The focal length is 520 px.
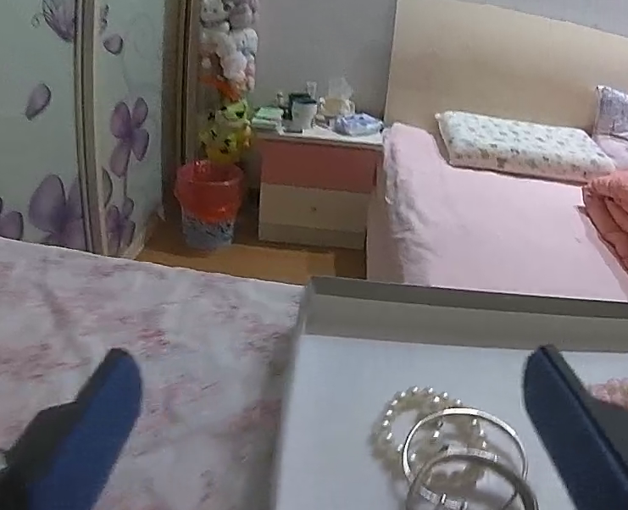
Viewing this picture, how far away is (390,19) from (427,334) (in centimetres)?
193.3

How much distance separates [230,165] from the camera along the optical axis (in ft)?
6.715

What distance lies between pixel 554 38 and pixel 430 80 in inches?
22.91

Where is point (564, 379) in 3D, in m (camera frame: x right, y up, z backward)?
(0.049, -0.025, -0.093)

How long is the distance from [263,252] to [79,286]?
5.316 feet

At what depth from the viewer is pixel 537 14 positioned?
1.904m

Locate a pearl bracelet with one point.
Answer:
(402, 406)

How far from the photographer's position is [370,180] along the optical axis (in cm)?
192.7

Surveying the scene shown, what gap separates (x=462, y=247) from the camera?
121.1 cm

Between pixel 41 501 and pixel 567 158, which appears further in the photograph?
pixel 567 158

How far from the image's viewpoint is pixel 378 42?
2.034 m

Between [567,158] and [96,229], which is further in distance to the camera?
[567,158]

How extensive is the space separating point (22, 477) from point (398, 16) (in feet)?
7.058

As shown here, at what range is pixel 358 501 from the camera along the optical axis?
239 mm

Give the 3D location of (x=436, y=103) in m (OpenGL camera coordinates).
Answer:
(0.504, 0.622, -2.049)

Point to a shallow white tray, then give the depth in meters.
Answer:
(493, 303), 0.368 meters

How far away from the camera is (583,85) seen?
194.6 cm

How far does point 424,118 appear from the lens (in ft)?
6.815

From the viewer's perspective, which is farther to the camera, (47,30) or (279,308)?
(47,30)
